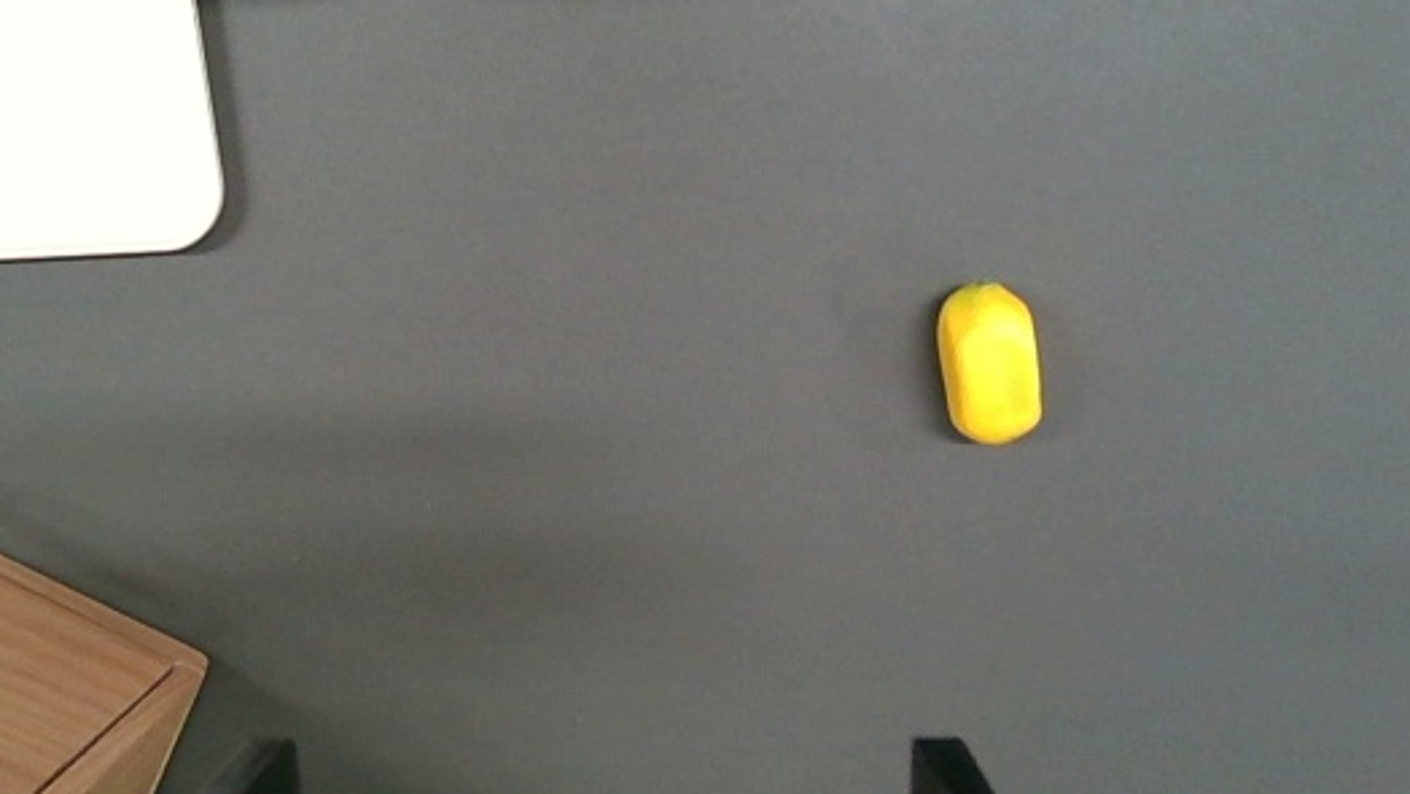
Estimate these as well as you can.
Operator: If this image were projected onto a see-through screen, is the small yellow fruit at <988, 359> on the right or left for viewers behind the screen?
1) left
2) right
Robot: 1
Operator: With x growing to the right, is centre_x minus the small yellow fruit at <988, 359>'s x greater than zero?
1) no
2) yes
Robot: 1
